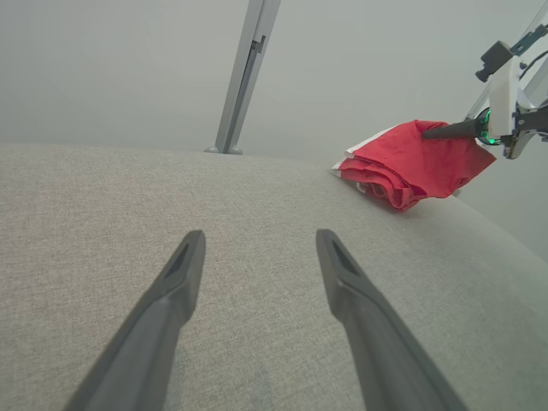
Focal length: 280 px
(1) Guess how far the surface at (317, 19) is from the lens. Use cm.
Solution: 62.5
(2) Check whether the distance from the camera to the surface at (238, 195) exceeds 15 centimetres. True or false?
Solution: True
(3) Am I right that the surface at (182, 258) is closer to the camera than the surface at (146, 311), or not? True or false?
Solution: False
